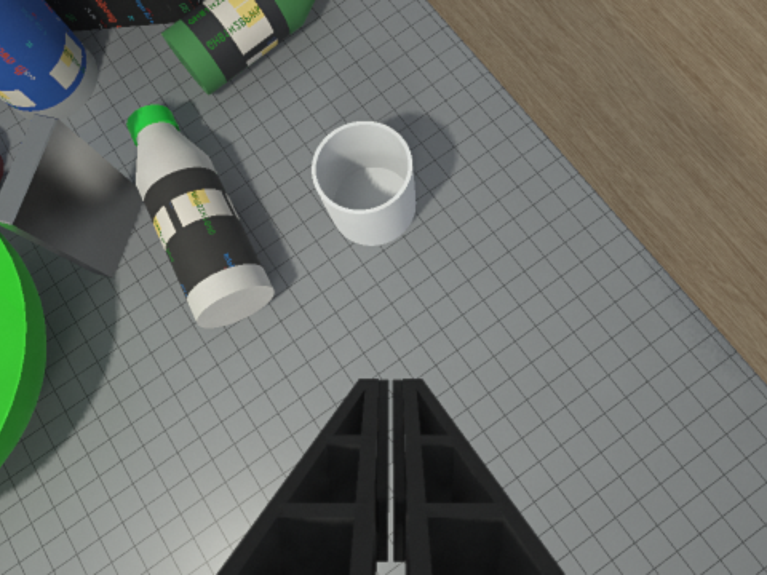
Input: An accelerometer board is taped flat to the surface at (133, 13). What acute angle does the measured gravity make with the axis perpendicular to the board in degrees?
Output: 90°
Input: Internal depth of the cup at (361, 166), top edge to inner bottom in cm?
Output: 5.4 cm
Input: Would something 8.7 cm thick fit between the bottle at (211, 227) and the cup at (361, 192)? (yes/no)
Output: no
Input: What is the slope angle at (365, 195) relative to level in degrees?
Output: 0°
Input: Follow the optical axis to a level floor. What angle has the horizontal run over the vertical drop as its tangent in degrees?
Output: 16°
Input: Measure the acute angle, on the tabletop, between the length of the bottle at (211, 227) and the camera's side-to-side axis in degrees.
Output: 63°
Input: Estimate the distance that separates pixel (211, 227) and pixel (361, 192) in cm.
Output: 10.1 cm
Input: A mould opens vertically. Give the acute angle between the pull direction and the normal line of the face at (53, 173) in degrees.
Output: 90°
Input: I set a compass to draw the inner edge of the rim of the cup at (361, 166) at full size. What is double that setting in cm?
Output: 5.3 cm
